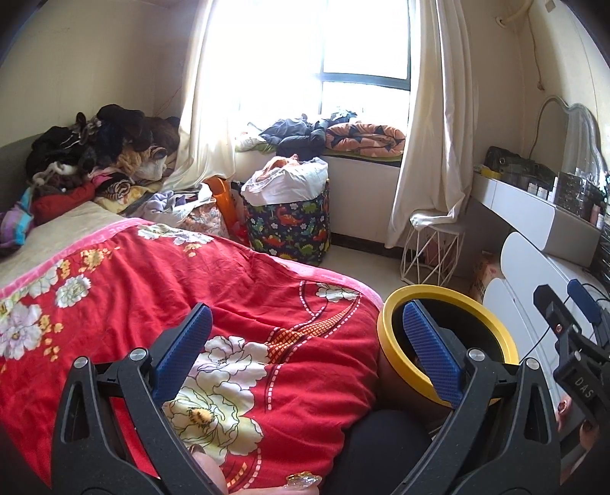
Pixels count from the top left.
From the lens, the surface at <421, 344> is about 0.09 meters away.
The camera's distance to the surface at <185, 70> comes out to 1.37 meters.
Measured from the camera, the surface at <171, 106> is 1.69 meters away.
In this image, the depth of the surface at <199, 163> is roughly 1.59 meters.
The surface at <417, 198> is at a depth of 1.26 meters.
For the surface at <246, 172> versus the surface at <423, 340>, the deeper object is the surface at <246, 172>.
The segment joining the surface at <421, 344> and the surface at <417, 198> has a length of 1.36 meters.
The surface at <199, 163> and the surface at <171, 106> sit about 0.85 meters from each other.
